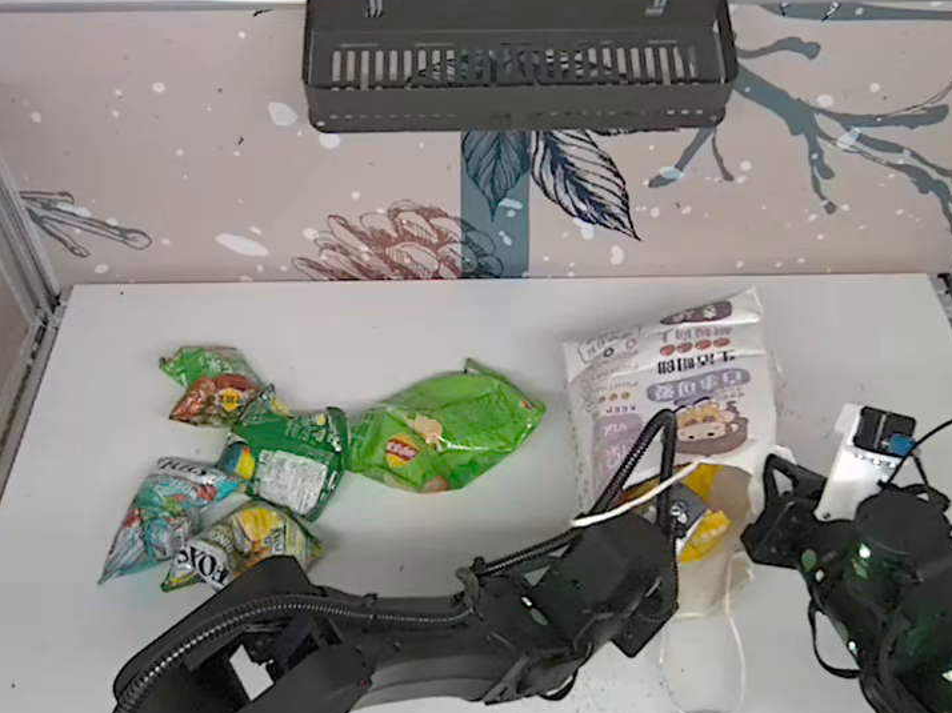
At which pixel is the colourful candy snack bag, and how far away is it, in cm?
(159, 516), 94.9 cm
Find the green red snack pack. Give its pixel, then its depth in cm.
(216, 384), 105.6 cm
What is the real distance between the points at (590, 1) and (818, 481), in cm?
49.8
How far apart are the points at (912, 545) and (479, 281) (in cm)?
73.5
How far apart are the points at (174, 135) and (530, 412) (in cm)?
51.4
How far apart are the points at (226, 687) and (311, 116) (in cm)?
57.6
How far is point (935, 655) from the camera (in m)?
0.618
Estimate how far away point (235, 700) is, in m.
0.512
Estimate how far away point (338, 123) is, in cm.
92.2
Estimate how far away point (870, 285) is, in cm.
123.0
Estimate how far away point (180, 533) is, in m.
0.957
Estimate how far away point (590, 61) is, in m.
1.074
